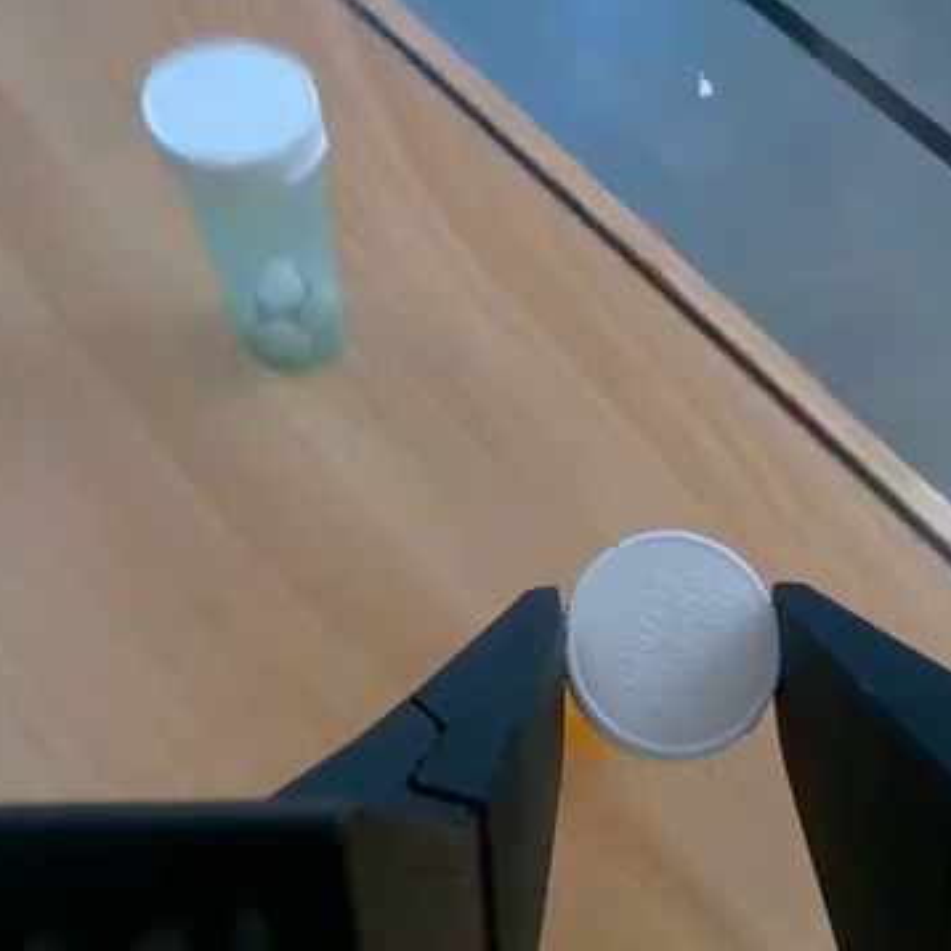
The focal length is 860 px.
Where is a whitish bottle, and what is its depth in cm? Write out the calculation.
Pixel: (261, 219)
Endpoints: (198, 230), (322, 176)
Apparent size = √((322 − 198)² + (230 − 176)²) = 135 px
True size ≈ 2.4 cm
Depth = focal length × true size / apparent size = 860 × 2.4 / 135 = 15.3 cm
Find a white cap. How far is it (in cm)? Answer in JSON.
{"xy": [670, 646], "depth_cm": 10.1}
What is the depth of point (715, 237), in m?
1.35
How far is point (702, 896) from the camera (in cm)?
15.3
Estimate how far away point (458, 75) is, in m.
0.23
